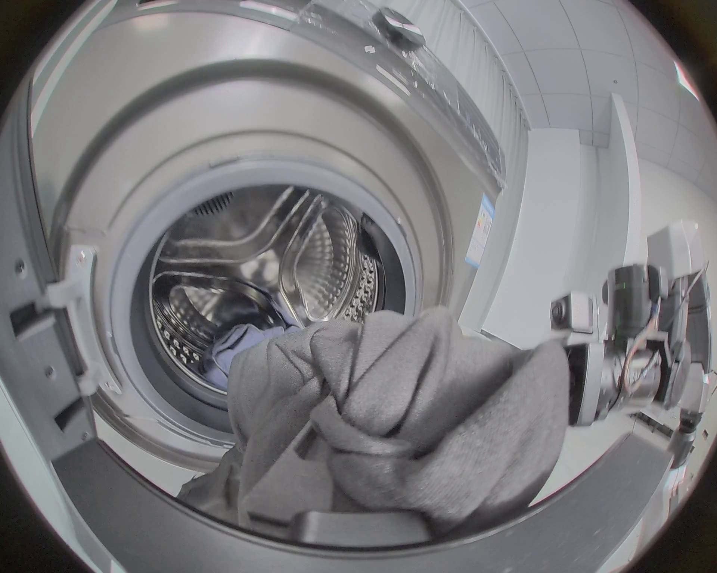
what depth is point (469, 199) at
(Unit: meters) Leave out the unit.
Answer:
0.230
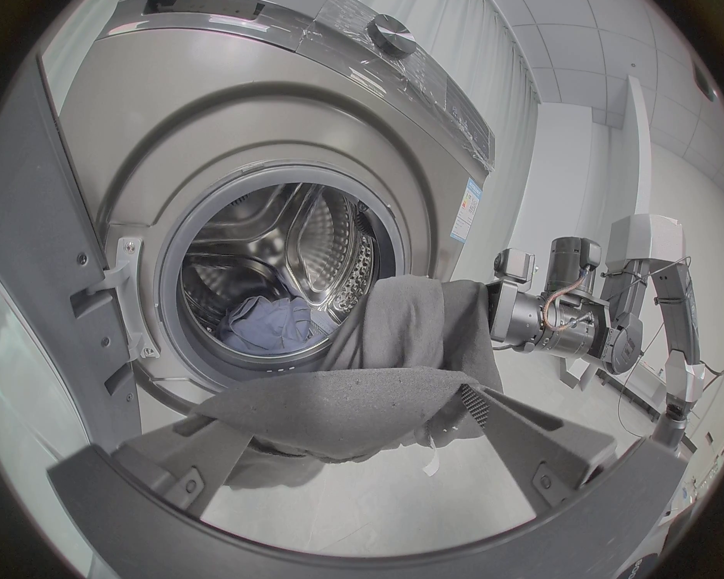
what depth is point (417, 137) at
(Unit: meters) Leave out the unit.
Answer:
0.203
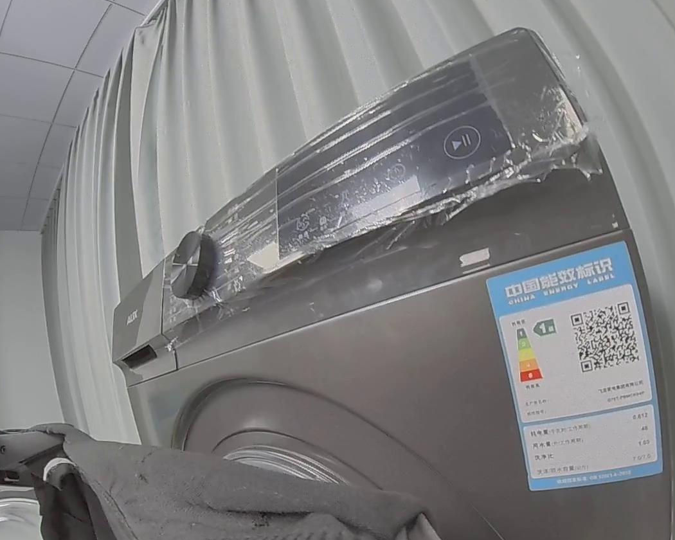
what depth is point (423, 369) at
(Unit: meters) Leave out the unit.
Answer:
0.165
